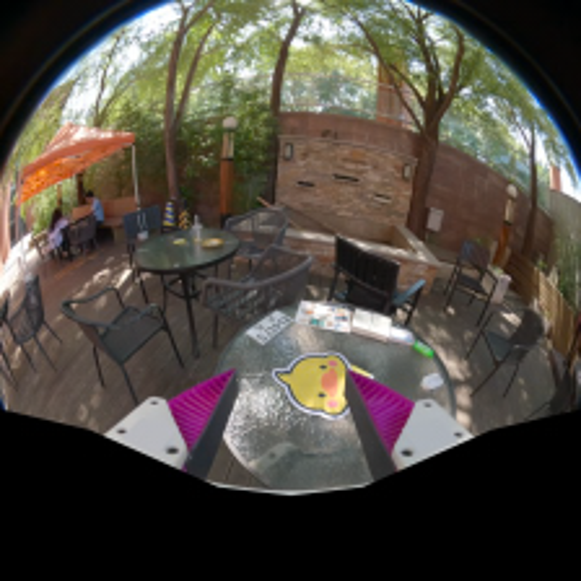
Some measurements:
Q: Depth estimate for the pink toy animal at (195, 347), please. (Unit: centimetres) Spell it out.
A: not found
